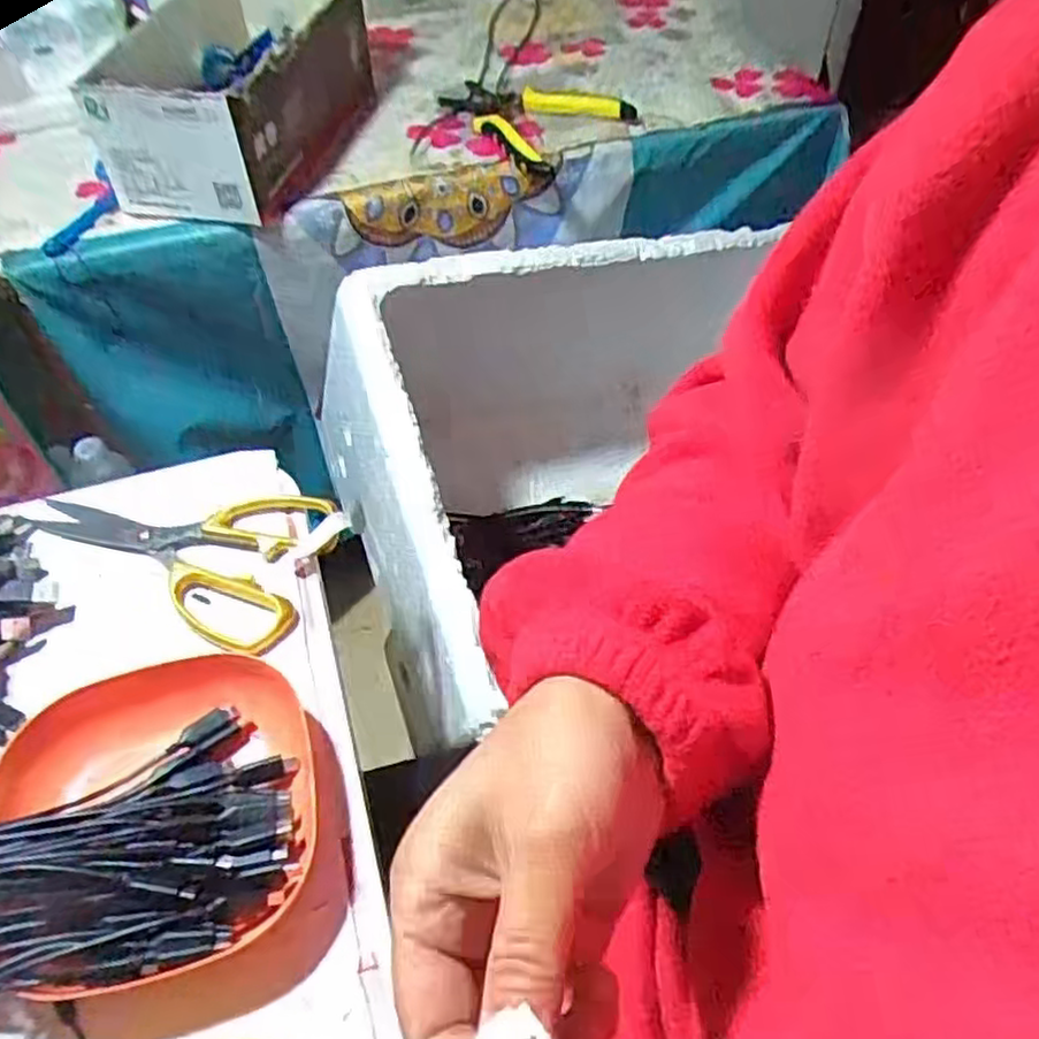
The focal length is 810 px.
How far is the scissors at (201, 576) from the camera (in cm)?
45.6
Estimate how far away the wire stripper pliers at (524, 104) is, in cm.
69.6
